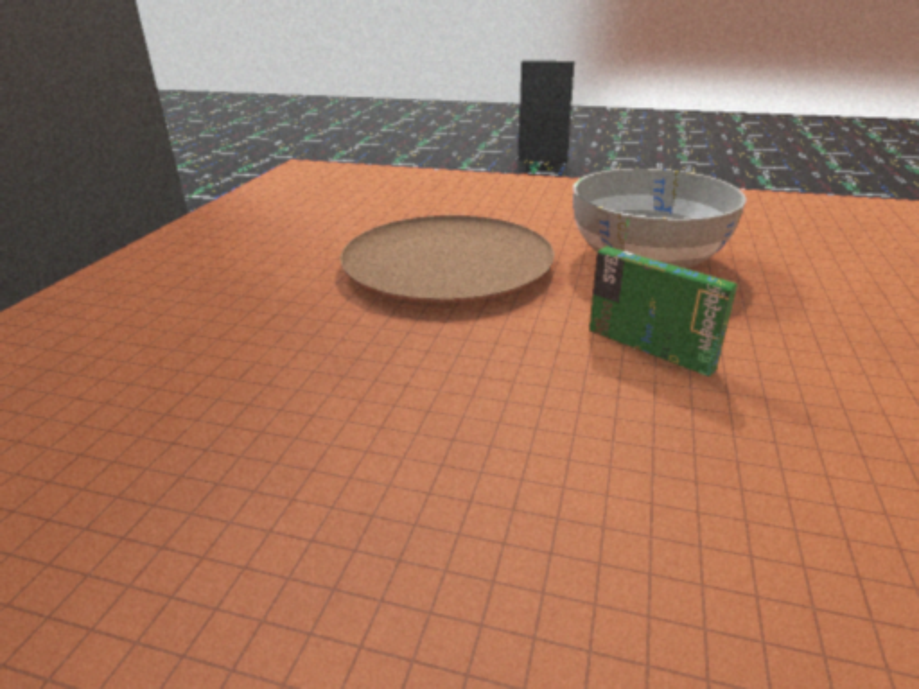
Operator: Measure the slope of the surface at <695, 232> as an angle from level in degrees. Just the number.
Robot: 86
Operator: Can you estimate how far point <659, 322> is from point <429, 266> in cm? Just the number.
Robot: 16.0
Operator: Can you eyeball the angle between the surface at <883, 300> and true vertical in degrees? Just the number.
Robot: 90
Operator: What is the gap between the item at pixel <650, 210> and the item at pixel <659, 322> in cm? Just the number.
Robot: 4.7
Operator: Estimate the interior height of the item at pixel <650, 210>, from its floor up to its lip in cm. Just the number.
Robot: 4.5
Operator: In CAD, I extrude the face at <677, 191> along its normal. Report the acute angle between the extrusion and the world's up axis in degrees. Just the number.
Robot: 81
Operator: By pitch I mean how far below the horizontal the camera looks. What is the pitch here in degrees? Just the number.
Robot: 31
